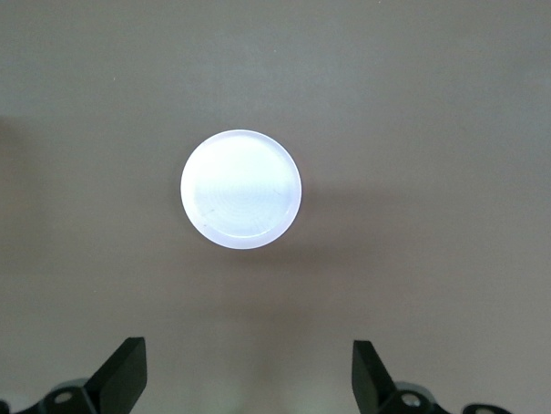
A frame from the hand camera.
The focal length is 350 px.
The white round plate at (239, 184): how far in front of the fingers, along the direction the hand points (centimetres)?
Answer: 40 centimetres
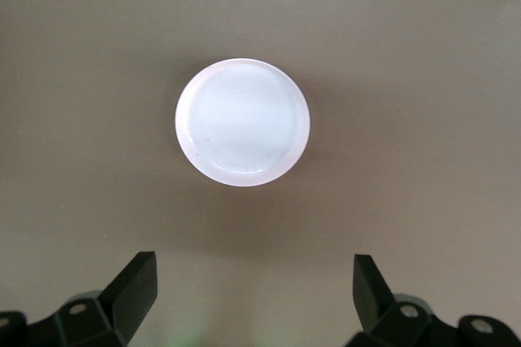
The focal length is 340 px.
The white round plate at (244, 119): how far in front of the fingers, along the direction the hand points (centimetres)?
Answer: 32 centimetres
